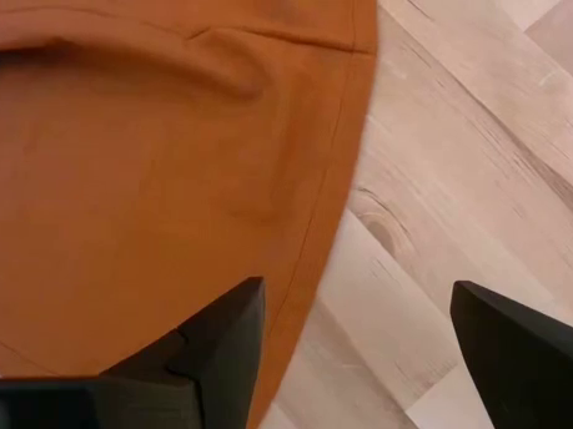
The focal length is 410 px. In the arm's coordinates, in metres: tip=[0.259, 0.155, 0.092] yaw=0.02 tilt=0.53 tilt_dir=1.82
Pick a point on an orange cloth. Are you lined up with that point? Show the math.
Orange cloth: pixel (145, 178)
Going straight down, the gripper lands at: (362, 294)
Offset right in the image ≈ -0.118 m
Offset up in the image ≈ 0.062 m
Image right, in the arm's axes = (cos(yaw), sin(yaw)) = (cos(0.02), sin(0.02)) = (1.000, 0.020)
Image up, in the arm's axes = (-sin(yaw), cos(yaw)) = (-0.020, 1.000)
Move = offset right × image right + offset up × image up = -0.118 × (1.000, 0.020) + 0.062 × (-0.020, 1.000) = (-0.119, 0.060) m
Target = tip + move = (0.259, 0.155) + (-0.119, 0.060) = (0.140, 0.215) m
Distance to move = √((-0.119)² + 0.060²) = 0.133 m
Lined up (within 0.02 m)? 0.133 ≥ 0.02, so no
